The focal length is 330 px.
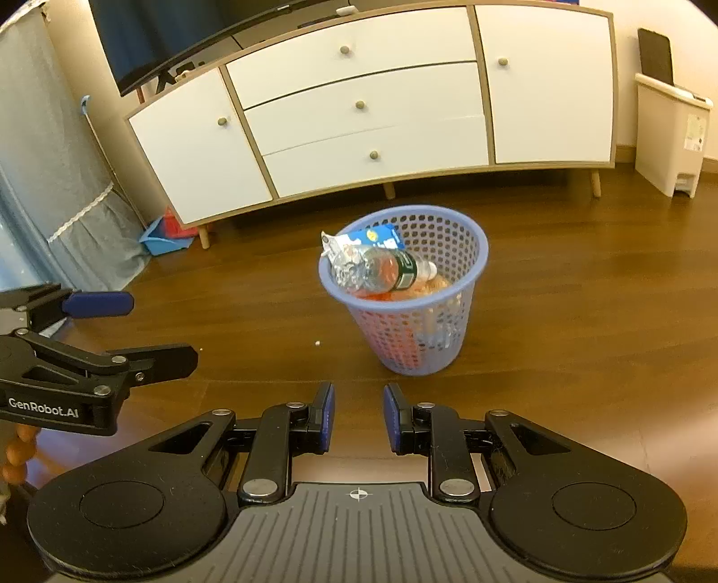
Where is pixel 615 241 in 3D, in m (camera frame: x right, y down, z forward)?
(0.665, -0.185, 0.663)

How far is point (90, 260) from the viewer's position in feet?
3.316

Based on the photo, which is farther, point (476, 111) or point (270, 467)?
point (476, 111)

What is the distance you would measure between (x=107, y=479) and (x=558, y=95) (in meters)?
0.969

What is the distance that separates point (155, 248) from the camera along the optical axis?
1209 millimetres

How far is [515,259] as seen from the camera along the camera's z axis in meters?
0.709

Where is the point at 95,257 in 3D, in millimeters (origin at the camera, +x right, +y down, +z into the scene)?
(-1067, -223, 1018)

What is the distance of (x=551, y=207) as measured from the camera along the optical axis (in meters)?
0.807

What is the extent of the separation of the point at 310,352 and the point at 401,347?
0.788 feet

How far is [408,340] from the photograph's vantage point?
0.474 metres

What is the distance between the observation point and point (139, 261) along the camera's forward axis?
3.867 ft

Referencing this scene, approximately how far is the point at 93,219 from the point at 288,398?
1.115m

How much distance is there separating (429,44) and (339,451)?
0.870 metres

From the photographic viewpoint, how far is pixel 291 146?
2.655 feet

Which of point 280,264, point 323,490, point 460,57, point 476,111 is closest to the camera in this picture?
point 323,490

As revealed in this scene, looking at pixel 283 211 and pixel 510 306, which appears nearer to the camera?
pixel 510 306

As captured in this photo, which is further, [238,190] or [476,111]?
[238,190]

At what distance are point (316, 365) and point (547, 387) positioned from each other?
43.2 centimetres

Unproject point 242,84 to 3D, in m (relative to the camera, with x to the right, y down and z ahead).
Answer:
(-0.301, -0.588, 0.672)

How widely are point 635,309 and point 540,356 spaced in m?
0.271

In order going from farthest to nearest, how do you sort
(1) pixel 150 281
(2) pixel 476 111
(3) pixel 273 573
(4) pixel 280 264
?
(1) pixel 150 281 > (4) pixel 280 264 > (2) pixel 476 111 > (3) pixel 273 573

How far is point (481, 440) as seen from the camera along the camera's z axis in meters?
0.084

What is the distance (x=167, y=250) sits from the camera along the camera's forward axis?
1.216m
